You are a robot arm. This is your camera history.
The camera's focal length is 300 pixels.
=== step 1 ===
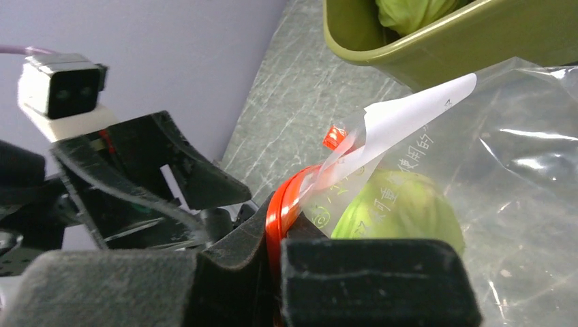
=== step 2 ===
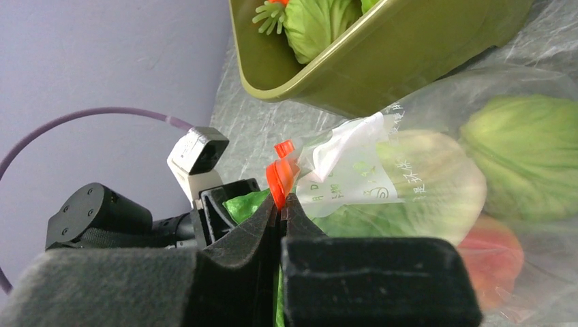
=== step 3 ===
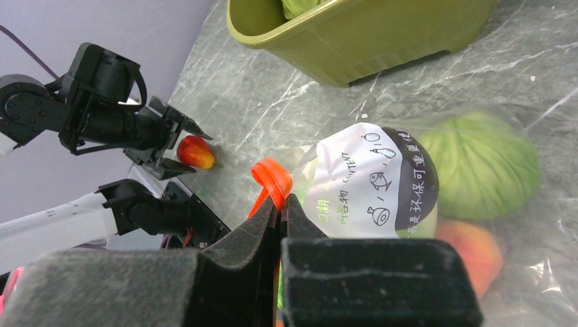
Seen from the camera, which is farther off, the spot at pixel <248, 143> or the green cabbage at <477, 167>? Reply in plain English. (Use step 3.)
Given the spot at pixel <248, 143> and the green cabbage at <477, 167>, the farther one from the lens is the spot at pixel <248, 143>.
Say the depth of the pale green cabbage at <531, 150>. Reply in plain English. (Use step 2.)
Looking through the camera, the pale green cabbage at <531, 150> is about 9 inches away.
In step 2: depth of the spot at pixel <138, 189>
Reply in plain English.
Seen from the camera, the spot at pixel <138, 189> lies at a depth of 25 inches.
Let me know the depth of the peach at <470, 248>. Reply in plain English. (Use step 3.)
The distance between the lens and the peach at <470, 248> is 10 inches.
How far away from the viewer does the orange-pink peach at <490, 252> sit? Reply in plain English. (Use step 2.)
Looking through the camera, the orange-pink peach at <490, 252> is about 10 inches away.
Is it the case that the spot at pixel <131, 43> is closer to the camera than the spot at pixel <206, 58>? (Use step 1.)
Yes.
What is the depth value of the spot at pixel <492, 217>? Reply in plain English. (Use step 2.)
The z-distance from the camera to the spot at pixel <492, 217> is 10 inches.
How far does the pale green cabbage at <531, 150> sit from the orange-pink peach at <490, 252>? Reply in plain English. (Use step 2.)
Straight-line distance, the orange-pink peach at <490, 252> to the pale green cabbage at <531, 150>: 3 inches.
